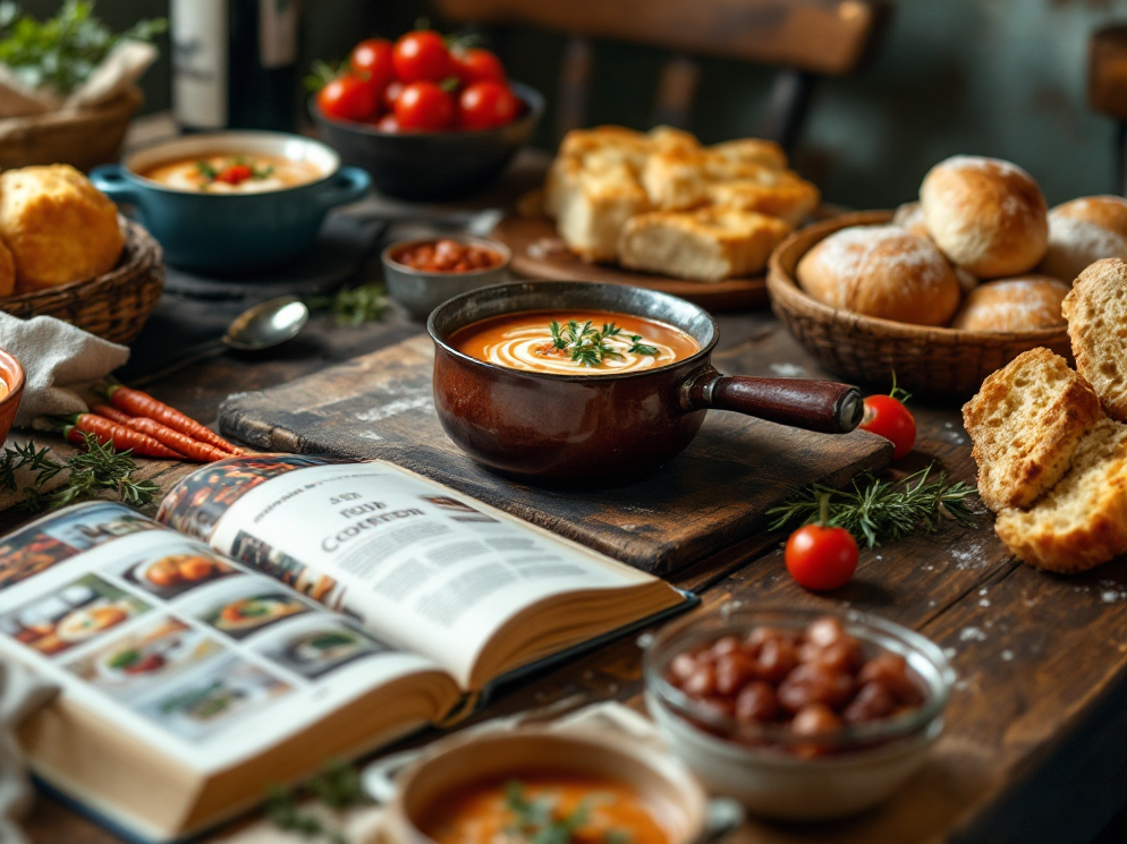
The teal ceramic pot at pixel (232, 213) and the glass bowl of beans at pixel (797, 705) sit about 2.3 feet from each other.
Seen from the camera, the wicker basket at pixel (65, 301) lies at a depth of 4.4 feet.
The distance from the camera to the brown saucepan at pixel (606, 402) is 3.9 feet.
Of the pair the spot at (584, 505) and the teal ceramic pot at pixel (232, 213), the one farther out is the teal ceramic pot at pixel (232, 213).
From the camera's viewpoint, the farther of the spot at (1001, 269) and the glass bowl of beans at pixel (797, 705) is the spot at (1001, 269).
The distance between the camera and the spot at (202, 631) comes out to 3.4 feet.
